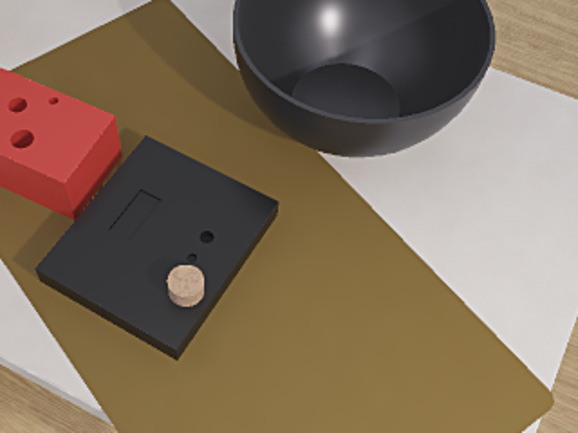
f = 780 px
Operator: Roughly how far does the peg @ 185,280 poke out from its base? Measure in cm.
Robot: 1.8cm
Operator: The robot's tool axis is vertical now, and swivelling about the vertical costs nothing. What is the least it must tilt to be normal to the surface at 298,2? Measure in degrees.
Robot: 64°
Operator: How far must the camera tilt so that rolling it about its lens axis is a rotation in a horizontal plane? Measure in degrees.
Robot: 33°
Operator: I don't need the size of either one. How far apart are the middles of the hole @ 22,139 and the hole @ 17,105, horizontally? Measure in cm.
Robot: 4.1cm
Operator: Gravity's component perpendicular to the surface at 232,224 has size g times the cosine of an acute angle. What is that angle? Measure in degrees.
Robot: 0°
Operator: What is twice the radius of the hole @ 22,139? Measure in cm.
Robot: 2.2cm
